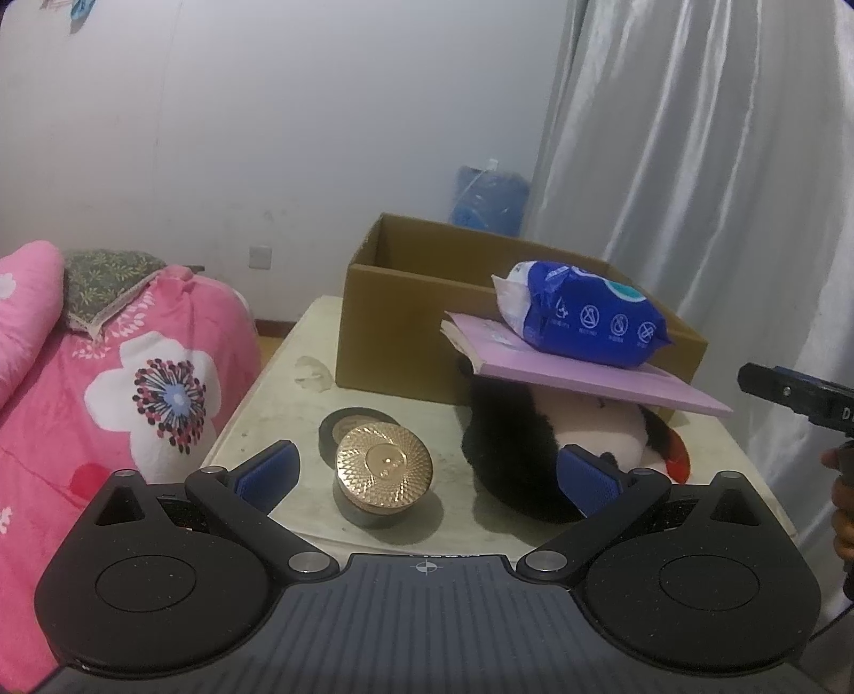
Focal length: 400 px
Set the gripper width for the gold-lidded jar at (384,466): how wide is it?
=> I'd put it at 5.1 centimetres.
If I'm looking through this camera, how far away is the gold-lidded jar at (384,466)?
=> It's about 20.3 centimetres away.
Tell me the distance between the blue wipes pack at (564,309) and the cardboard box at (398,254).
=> Approximately 33.1 centimetres.
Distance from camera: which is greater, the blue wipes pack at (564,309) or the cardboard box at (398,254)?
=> The cardboard box, by depth.
